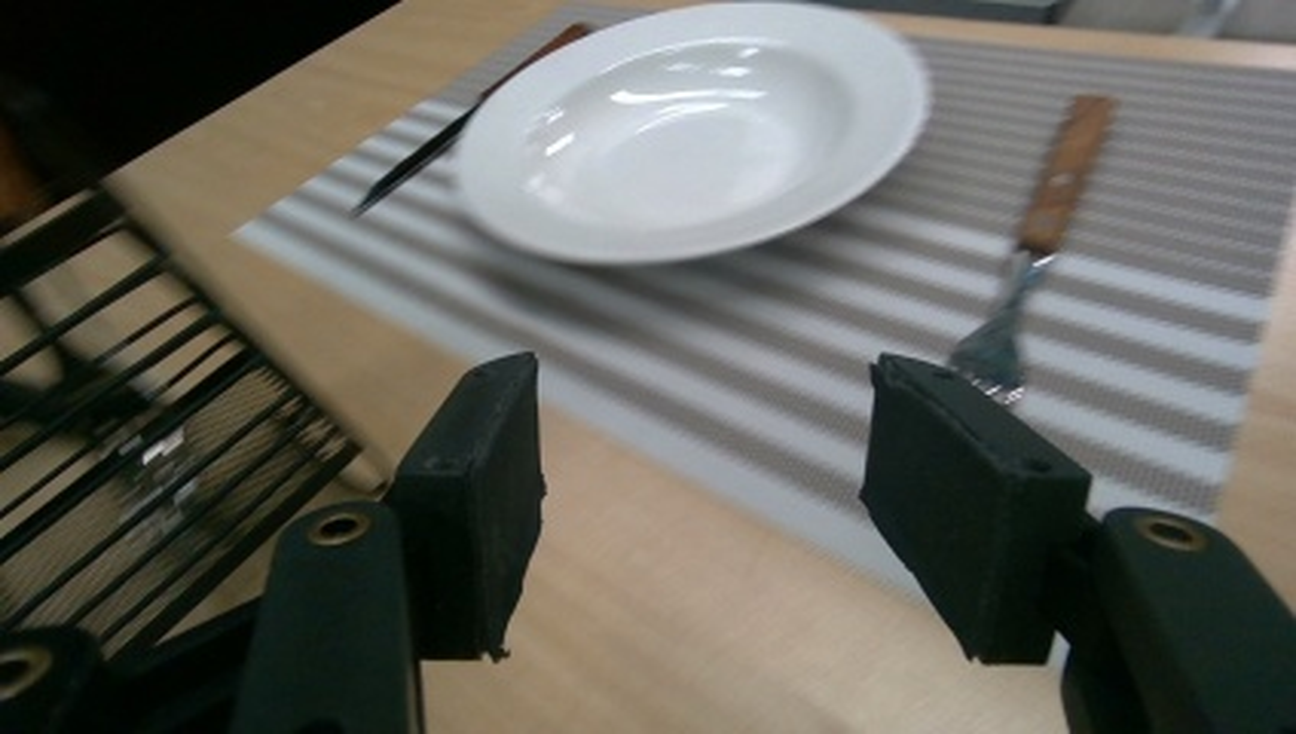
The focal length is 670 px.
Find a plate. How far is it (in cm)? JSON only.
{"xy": [695, 123], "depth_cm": 34.3}
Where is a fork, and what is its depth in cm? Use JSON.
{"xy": [1043, 215], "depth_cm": 24.9}
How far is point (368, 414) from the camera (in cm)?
26.4
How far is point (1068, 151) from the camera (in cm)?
26.7
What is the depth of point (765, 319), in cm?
25.3
